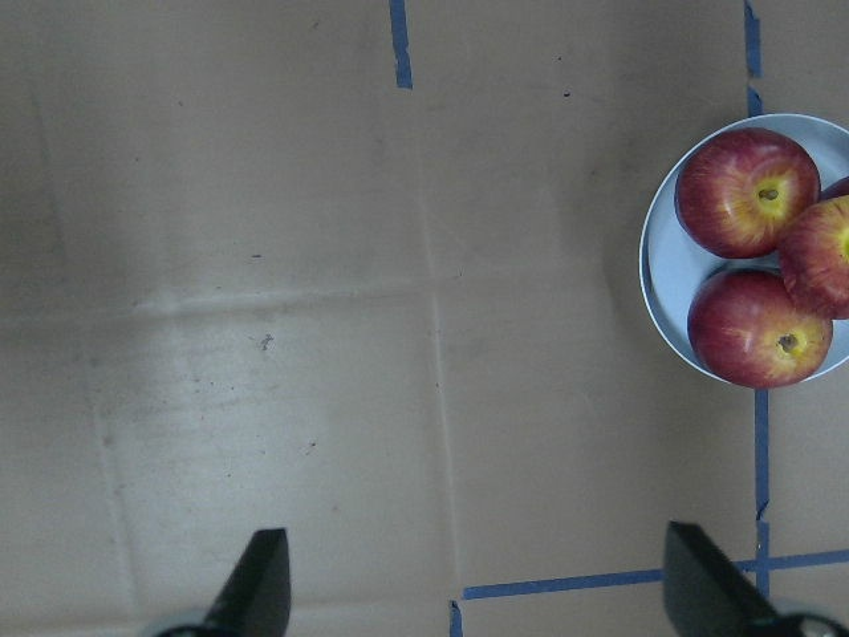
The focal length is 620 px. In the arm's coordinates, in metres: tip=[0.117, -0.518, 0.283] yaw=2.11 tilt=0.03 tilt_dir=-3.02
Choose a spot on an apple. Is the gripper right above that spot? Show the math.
Apple: at (750, 179)
Where the gripper would land: (443, 370)
Offset right in the picture ≈ 0.178 m
Offset up in the picture ≈ 0.121 m
Picture right, in the arm's axes = (cos(yaw), sin(yaw)) = (cos(2.11), sin(2.11)) = (-0.513, 0.858)
Picture up, in the arm's axes = (-sin(yaw), cos(yaw)) = (-0.858, -0.513)
Move = offset right × picture right + offset up × picture up = 0.178 × (-0.513, 0.858) + 0.121 × (-0.858, -0.513) = (-0.195, 0.091) m
New position = tip + move = (0.117, -0.518) + (-0.195, 0.091) = (-0.078, -0.427) m
Distance to move = √((-0.195)² + 0.091²) = 0.215 m
Lined up (within 0.02 m)? 0.215 ≥ 0.02, so no
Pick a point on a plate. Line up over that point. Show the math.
Plate: at (677, 264)
Where the gripper would land: (443, 370)
Offset right in the picture ≈ 0.162 m
Offset up in the picture ≈ 0.072 m
Picture right, in the arm's axes = (cos(yaw), sin(yaw)) = (cos(2.11), sin(2.11)) = (-0.513, 0.858)
Picture up, in the arm's axes = (-sin(yaw), cos(yaw)) = (-0.858, -0.513)
Move = offset right × picture right + offset up × picture up = 0.162 × (-0.513, 0.858) + 0.072 × (-0.858, -0.513) = (-0.145, 0.102) m
New position = tip + move = (0.117, -0.518) + (-0.145, 0.102) = (-0.028, -0.416) m
Distance to move = √((-0.145)² + 0.102²) = 0.177 m
Lined up before moving (within 0.02 m)? 0.177 ≥ 0.02, so no
